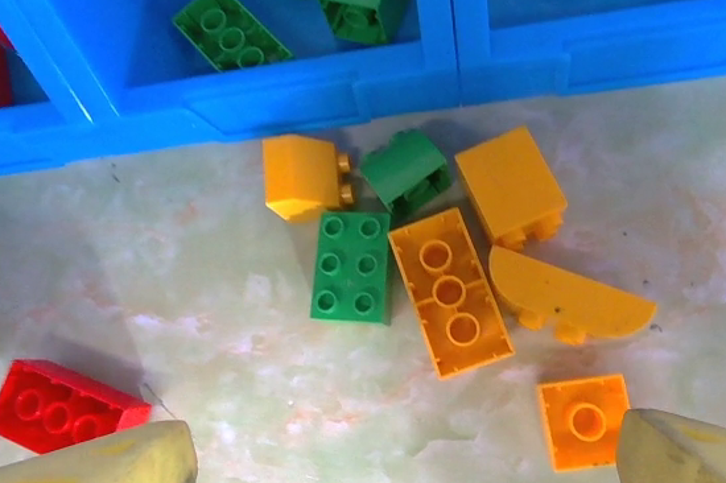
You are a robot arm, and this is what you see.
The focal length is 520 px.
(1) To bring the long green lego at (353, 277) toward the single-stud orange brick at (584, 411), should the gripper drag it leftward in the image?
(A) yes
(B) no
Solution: (B) no
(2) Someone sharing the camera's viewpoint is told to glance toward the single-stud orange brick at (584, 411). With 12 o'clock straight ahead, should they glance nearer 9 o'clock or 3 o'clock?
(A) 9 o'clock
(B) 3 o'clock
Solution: (B) 3 o'clock
